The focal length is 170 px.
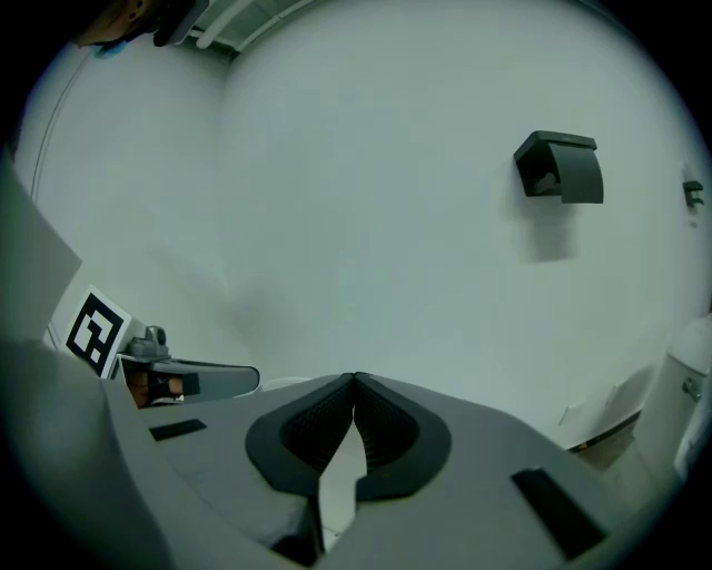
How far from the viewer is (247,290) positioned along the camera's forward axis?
59.8 centimetres

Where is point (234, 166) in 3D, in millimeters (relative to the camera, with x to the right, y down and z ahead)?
(-513, -502, 523)

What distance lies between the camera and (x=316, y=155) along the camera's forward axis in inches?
15.29

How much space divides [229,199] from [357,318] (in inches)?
27.83

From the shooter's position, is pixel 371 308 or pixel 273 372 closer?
pixel 371 308

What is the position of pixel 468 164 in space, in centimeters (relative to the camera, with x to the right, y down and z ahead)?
(23.6, -25.7, 26.9)

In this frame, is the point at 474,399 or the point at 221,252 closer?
the point at 474,399

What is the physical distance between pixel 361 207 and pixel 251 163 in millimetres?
494

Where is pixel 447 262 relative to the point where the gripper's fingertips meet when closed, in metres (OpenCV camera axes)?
(0.201, -0.104, 0.223)

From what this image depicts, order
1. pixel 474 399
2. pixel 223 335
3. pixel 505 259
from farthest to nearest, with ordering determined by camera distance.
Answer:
pixel 223 335 → pixel 474 399 → pixel 505 259

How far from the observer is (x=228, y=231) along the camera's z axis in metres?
0.59

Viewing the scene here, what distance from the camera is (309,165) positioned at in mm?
402

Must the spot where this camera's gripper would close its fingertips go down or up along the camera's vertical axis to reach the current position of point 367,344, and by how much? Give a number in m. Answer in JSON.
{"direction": "down", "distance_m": 0.105}

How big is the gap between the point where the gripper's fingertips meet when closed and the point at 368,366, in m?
0.39

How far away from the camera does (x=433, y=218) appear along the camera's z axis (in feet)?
1.06

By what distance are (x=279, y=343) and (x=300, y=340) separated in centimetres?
11.9

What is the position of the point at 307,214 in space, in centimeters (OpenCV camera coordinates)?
(-13.5, -19.8, 43.3)

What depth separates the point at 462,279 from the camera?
0.33 m

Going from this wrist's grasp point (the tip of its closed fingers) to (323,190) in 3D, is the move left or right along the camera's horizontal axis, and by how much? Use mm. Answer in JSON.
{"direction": "left", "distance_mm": 81}

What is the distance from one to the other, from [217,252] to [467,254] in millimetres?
930

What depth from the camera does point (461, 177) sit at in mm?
282

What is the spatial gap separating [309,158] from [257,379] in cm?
52.1

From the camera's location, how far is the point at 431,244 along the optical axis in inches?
13.22

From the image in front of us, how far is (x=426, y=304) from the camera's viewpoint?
0.36 m

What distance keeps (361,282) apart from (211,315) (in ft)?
2.18

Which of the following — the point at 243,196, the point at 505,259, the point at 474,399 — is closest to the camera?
the point at 505,259

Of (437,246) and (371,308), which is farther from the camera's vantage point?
(371,308)
